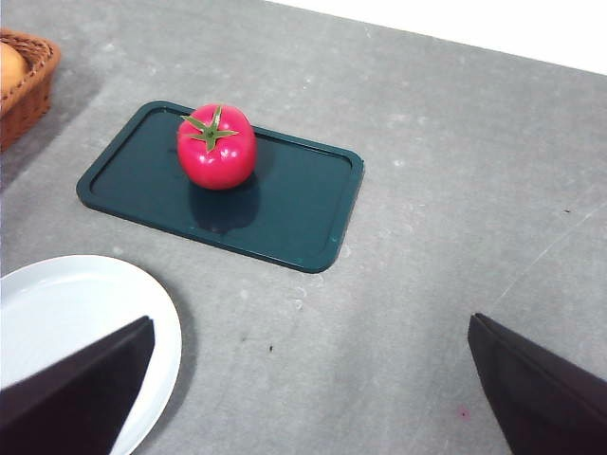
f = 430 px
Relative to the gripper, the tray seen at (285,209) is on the left.
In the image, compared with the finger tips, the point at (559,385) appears lower.
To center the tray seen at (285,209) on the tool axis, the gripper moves 1.1 inches left and 2.7 inches down.
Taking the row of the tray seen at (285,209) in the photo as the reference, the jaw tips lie below it.
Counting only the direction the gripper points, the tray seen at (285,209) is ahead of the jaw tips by 12.2 inches.
